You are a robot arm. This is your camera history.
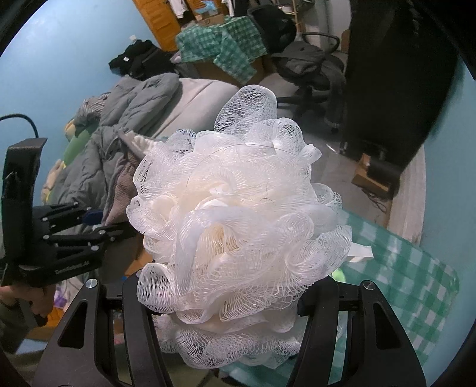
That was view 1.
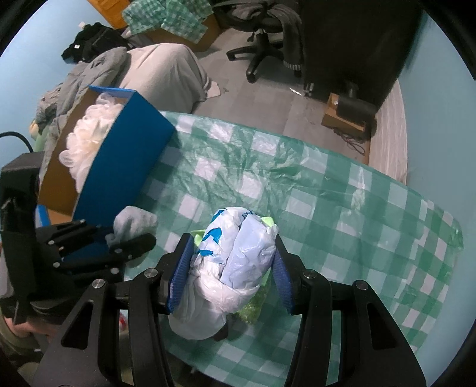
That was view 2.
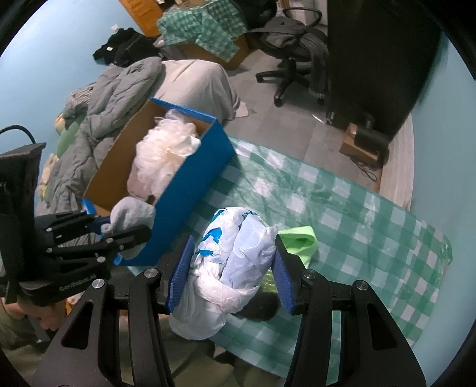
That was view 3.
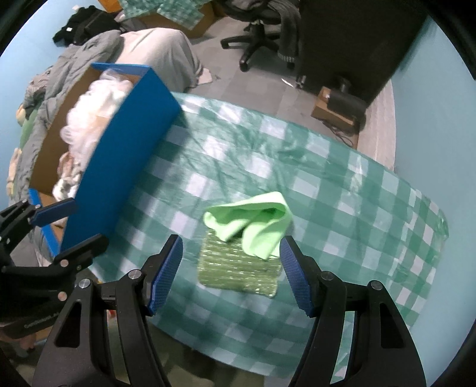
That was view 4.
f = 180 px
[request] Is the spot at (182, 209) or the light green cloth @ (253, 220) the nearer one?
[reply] the light green cloth @ (253, 220)
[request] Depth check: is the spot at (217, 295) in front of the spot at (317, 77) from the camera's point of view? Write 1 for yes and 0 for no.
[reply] 1
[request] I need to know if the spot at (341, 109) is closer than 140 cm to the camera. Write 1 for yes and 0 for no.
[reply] 1
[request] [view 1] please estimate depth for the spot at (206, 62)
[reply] 142.0 cm
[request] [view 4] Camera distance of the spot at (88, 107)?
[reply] 17.7 cm
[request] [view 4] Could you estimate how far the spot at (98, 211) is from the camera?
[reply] 21.8 cm
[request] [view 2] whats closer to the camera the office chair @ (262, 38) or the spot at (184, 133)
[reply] the spot at (184, 133)
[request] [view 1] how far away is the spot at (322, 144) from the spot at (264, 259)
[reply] 129.8 cm
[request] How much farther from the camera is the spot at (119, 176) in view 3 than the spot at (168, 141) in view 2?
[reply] 12.3 cm
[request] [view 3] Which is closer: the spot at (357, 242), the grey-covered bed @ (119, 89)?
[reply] the spot at (357, 242)
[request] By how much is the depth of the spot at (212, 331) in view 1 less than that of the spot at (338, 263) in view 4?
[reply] 13.3 cm
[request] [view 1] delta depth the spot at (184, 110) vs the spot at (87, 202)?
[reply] 25.7 cm
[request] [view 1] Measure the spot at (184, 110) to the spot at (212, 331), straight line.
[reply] 111.3 cm
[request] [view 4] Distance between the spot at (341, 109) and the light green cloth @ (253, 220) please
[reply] 93.2 cm
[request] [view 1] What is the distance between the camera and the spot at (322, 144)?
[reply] 114.0 cm
